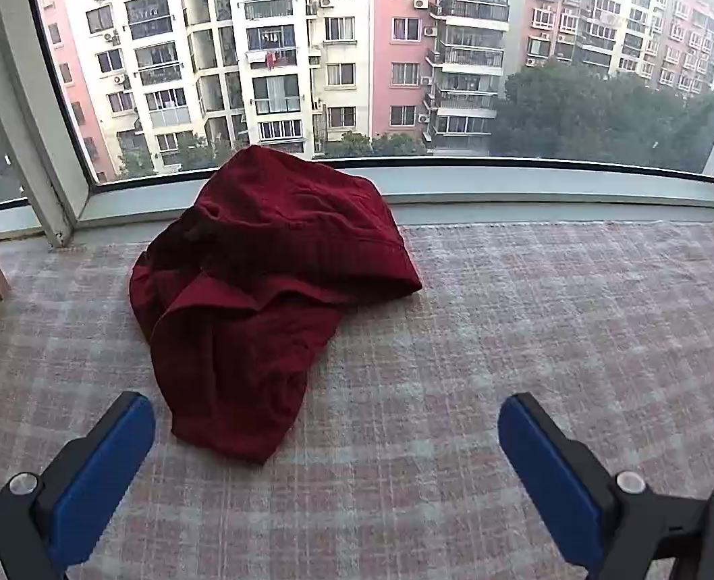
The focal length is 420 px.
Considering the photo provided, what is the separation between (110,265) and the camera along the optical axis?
0.309 m

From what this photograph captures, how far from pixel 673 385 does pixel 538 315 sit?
0.410ft

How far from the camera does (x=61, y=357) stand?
24.6cm

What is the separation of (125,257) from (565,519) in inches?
13.89

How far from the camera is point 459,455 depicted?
0.703 feet

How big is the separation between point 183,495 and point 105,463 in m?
0.145

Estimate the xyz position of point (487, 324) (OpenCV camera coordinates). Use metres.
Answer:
(0.090, 0.024, 0.275)

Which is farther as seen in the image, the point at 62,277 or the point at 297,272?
the point at 62,277

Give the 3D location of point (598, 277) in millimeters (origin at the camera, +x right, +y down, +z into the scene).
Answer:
(203, -8, 305)

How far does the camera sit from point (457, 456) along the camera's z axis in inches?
8.44

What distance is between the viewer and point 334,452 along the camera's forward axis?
0.709 feet

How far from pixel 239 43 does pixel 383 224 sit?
178 millimetres

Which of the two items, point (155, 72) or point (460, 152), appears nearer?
point (155, 72)

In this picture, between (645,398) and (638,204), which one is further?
(638,204)

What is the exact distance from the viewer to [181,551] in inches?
6.75

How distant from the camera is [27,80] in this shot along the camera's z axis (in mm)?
221

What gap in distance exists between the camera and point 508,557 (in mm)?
173
